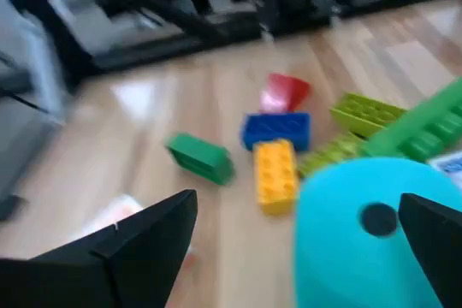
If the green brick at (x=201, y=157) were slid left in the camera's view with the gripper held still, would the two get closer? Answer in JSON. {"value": "no"}
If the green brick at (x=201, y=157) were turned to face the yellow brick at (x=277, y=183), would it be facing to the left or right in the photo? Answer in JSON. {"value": "right"}
